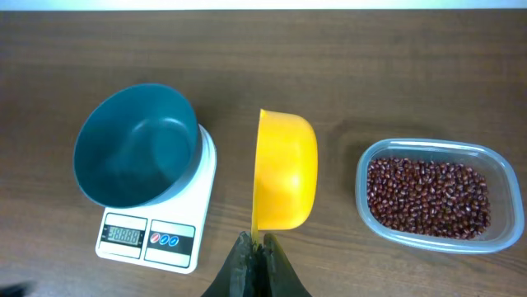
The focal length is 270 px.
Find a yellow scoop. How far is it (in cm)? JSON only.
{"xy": [286, 164], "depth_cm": 10.2}
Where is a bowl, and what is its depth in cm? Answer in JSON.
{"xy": [478, 157], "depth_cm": 30.4}
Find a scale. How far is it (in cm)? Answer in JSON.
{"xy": [151, 234], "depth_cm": 37.4}
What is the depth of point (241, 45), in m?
0.506
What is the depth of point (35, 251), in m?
0.412
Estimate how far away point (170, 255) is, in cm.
36.3
